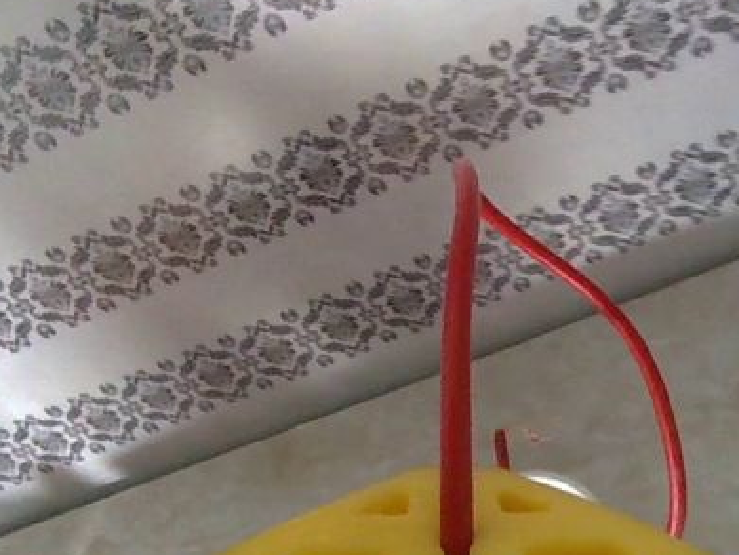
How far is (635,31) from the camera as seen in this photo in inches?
17.81

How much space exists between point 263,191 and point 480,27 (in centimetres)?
19.1

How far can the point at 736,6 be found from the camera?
1.438 ft

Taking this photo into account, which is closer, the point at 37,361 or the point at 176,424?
the point at 37,361

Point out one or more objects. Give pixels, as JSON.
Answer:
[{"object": "red cable", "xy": [459, 330]}]

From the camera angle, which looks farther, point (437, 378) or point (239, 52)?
point (437, 378)

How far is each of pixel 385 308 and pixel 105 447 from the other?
1.001ft

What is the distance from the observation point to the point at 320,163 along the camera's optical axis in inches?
20.55

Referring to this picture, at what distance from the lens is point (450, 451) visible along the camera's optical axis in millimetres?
81

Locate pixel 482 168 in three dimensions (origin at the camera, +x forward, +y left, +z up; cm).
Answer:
(52.2, -8.0, 7.7)

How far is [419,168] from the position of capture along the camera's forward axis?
0.52m

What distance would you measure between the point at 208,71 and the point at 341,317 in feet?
0.74

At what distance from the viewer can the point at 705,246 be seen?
559mm

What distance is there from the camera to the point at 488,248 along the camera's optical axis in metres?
0.57

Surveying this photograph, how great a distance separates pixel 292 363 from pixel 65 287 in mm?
186

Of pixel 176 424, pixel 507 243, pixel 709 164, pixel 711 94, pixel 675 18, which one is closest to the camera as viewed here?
pixel 675 18

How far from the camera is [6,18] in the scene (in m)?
0.46

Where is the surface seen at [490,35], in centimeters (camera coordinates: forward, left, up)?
(45.8, -7.6, 15.2)
